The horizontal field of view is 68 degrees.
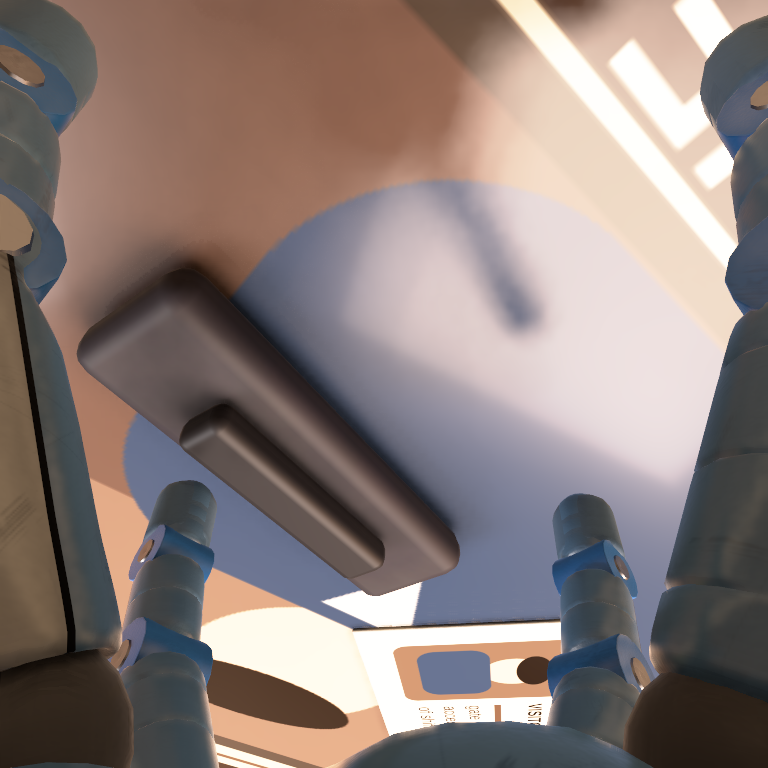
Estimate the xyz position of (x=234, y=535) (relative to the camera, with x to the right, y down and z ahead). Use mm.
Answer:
(-74, 75, 282)

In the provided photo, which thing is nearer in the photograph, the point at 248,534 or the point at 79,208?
the point at 79,208

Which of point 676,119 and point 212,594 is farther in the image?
point 212,594

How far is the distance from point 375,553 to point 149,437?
0.347 feet

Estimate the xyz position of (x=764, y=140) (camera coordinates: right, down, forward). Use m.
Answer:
(0.049, -0.032, 0.074)

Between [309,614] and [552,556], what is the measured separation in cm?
14.2

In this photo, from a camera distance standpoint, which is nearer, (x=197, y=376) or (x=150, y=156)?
(x=150, y=156)

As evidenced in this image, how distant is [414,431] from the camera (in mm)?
233

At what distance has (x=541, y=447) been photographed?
23.7 cm

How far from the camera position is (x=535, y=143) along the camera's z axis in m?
0.160

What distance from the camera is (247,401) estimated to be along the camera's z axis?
0.195 metres

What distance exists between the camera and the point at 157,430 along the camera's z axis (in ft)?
0.775

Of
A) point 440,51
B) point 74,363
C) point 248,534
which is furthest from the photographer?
point 248,534

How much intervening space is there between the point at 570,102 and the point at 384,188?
5.5 centimetres

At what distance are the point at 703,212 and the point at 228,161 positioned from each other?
0.142 meters

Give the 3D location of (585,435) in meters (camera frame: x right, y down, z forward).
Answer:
(0.082, 0.021, 0.232)

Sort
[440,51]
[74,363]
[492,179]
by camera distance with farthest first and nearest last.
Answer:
[74,363] > [492,179] > [440,51]

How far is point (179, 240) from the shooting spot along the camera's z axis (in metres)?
0.181

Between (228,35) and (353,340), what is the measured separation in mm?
98

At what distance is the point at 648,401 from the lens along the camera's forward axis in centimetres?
21.9

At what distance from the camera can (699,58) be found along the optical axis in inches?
5.72

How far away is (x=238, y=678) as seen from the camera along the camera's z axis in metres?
0.386

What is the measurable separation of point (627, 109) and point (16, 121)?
0.144 metres
